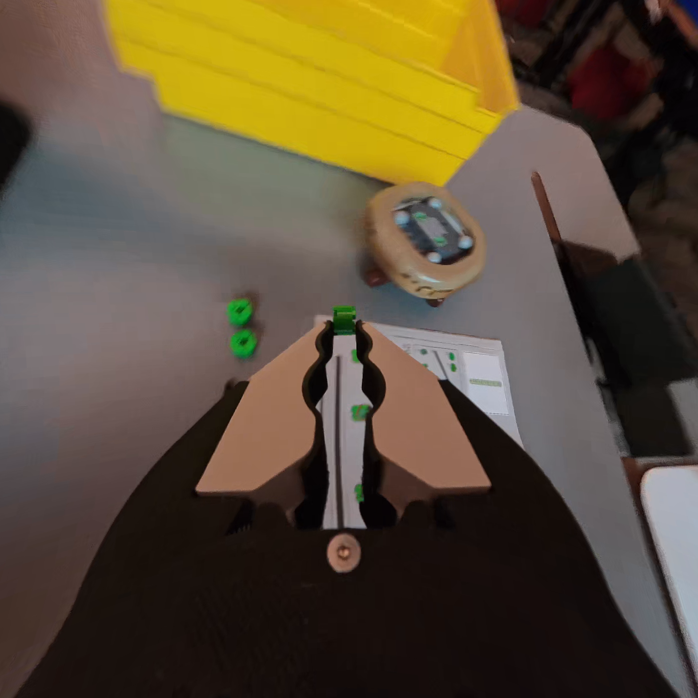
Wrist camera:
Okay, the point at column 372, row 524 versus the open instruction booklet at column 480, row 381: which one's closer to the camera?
Should be the point at column 372, row 524.
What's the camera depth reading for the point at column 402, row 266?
Its depth is about 20.7cm.
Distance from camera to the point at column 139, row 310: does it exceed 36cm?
No
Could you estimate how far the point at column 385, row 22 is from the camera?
Depth: 32.7cm.
